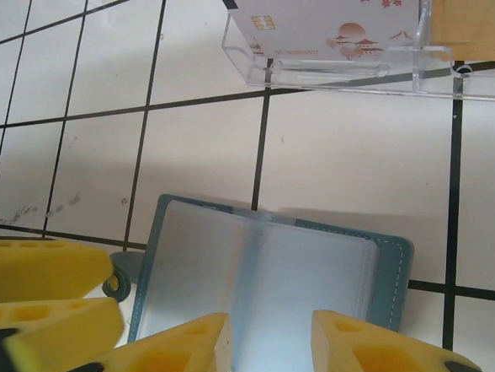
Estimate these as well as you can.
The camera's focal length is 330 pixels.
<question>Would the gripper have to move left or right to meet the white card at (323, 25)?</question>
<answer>right</answer>
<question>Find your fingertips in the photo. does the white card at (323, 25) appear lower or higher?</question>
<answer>higher</answer>
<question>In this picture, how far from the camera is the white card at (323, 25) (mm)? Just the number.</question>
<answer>158</answer>
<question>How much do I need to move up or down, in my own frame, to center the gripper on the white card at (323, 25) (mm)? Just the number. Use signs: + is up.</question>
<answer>79</answer>
